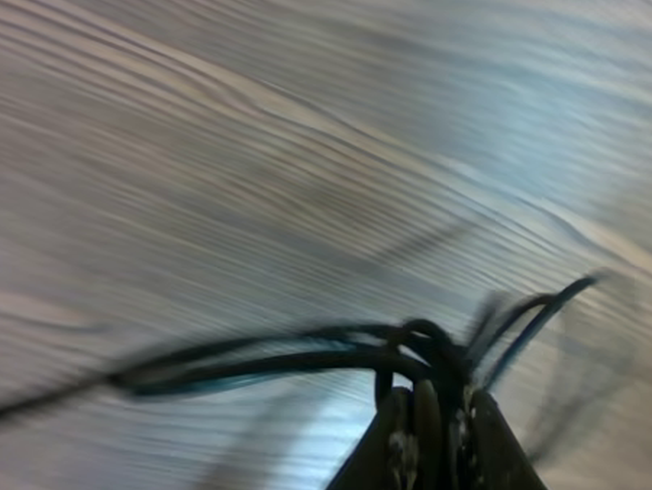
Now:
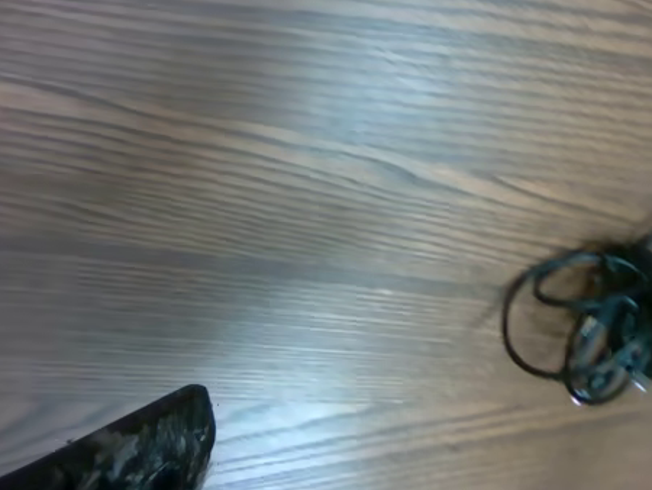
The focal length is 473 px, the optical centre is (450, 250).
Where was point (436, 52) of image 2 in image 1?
[629, 123]
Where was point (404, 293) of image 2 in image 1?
[543, 343]
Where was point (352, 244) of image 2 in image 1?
[508, 285]
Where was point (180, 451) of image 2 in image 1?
on the gripper
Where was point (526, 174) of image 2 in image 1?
out of view
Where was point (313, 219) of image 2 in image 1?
[479, 254]
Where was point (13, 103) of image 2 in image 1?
[276, 111]
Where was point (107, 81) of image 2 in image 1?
[347, 104]
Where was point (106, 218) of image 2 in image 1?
[312, 216]
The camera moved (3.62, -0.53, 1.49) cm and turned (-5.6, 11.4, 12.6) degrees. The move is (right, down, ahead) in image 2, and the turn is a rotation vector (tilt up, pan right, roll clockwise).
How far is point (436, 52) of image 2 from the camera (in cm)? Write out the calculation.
Same point in image 1: (629, 123)
Lens distortion: small
With the camera's turn undone = (629, 123) rotated by (5.6, -11.4, -12.6) degrees = (497, 54)
Disparity in x = 497 − 436 = 61 px
Pixels from centre = 497 − 450 = 47 px
Depth = (focal length × move right − pixels from centre × move ahead) / disparity = (473 × 3.62 − 47 × 1.49) / 61 = (1712.26 − 70.03) / 61 = 1642.23 / 61 = 26.9 cm
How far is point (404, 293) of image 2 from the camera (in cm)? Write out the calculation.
Same point in image 1: (543, 343)
Lens distortion: small
With the camera's turn undone = (543, 343) rotated by (5.6, -11.4, -12.6) degrees = (460, 283)
Disparity in x = 460 − 404 = 56 px
Pixels from centre = 460 − 450 = 10 px
Depth = (focal length × move right − pixels from centre × move ahead) / disparity = (473 × 3.62 − 10 × 1.49) / 56 = (1712.26 − 14.9) / 56 = 1697.36 / 56 = 30.3 cm
